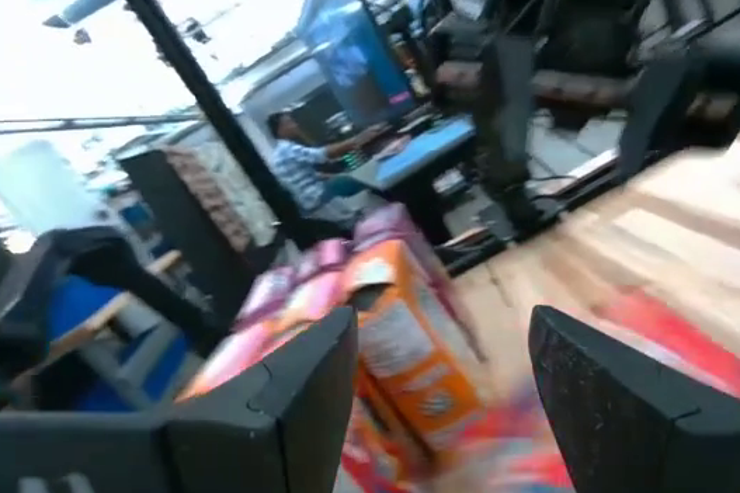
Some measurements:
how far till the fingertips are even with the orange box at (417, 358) 0.102 meters
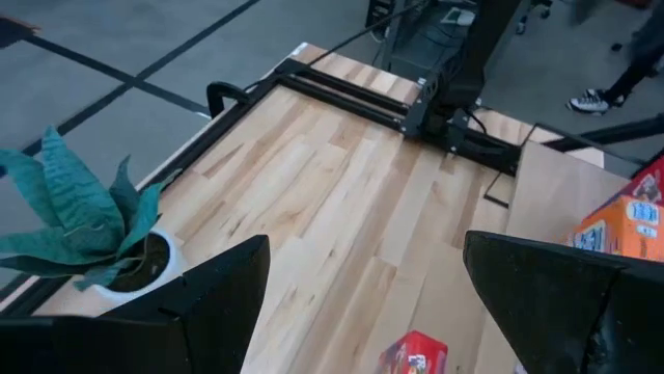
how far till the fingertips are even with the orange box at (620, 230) 0.151 meters
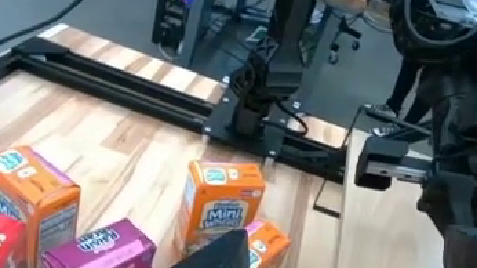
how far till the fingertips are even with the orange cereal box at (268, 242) 0.270 meters
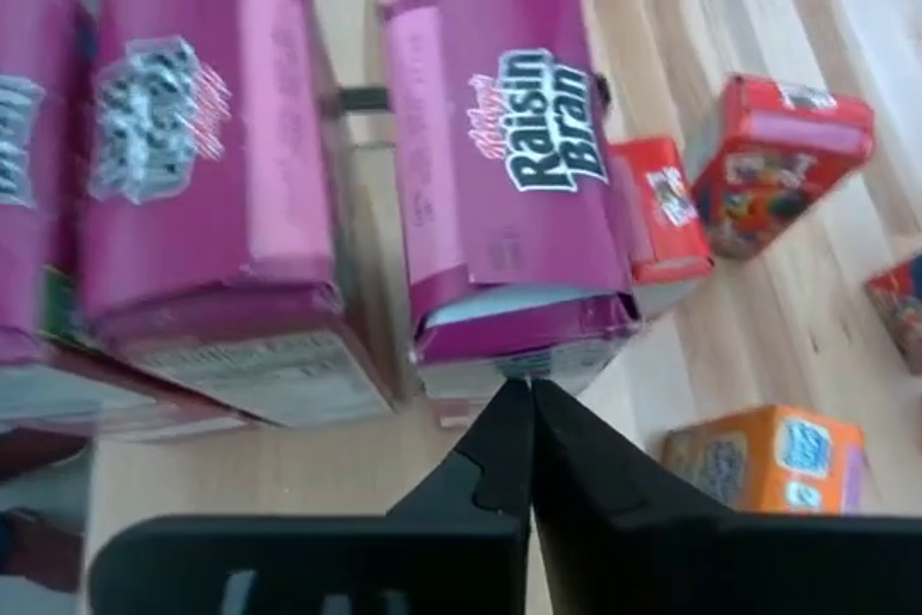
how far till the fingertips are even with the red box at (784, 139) 0.193 meters
